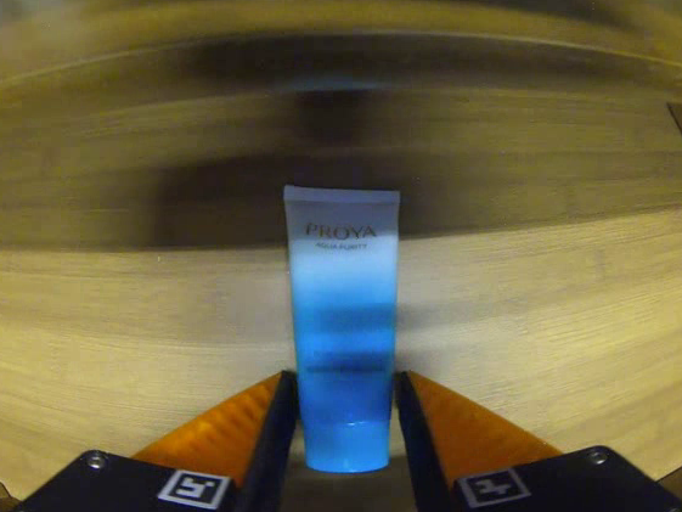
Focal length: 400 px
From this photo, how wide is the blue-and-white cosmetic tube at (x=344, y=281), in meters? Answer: 0.037
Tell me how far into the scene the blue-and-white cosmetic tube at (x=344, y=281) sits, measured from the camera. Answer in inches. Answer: 5.7
